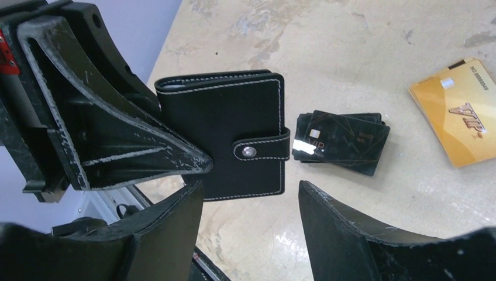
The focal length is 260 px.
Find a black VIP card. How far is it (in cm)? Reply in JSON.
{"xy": [347, 139], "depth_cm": 27.3}
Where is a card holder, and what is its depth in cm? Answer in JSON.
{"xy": [223, 108], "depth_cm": 15.8}
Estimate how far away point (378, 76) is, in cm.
29.3
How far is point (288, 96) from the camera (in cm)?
35.5
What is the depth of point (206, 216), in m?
0.394
